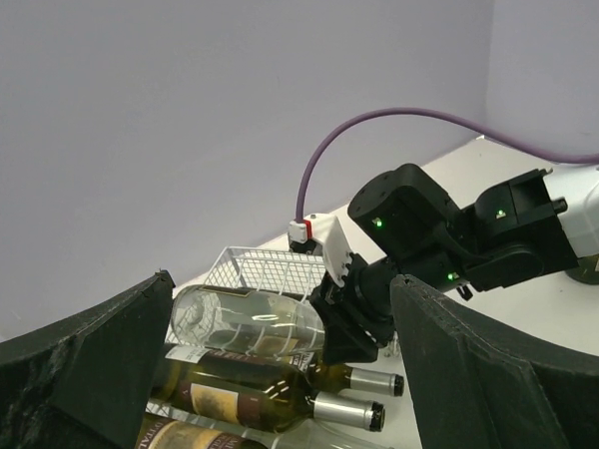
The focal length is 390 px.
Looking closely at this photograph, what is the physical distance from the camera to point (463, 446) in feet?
0.284

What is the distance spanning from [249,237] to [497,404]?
810 millimetres

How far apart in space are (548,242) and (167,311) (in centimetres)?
28.6

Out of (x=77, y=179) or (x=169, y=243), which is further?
(x=169, y=243)

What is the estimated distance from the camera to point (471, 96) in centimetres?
97.6

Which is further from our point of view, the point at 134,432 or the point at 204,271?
the point at 204,271

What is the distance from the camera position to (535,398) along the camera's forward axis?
6.1cm

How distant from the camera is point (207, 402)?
1.375 feet

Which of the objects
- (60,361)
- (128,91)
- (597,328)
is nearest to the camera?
(60,361)

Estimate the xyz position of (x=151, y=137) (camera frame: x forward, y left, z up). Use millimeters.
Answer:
(680, 258, 152)

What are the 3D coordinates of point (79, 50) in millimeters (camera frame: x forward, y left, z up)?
(579, 326, 258)

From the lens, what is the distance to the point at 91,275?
0.744 m

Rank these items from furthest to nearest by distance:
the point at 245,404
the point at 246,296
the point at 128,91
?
the point at 128,91, the point at 246,296, the point at 245,404

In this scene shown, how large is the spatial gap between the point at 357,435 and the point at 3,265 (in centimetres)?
64.2

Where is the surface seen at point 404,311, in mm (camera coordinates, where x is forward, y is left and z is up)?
(132, -36, -30)

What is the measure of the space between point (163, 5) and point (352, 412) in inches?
24.57

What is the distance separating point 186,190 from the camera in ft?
2.468

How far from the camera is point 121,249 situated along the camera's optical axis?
748 mm

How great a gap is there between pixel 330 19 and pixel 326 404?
0.656 meters

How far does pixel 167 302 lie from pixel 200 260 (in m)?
0.716

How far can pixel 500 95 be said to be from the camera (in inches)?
37.94

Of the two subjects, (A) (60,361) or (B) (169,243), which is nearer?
(A) (60,361)

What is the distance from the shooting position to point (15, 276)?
26.82 inches
